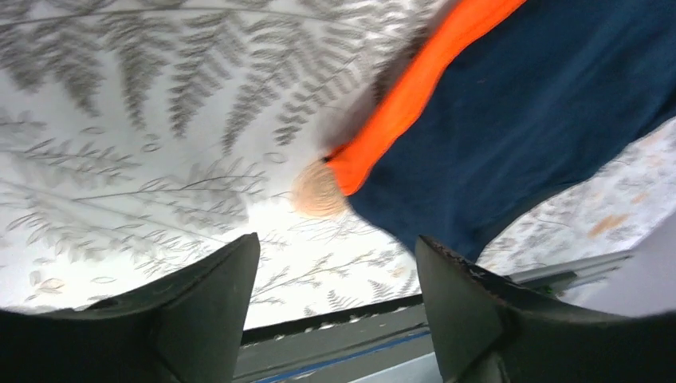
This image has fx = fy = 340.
* **distance, fingertips to the orange waistband at pixel x=383, y=125 (centimetres):** 5.4
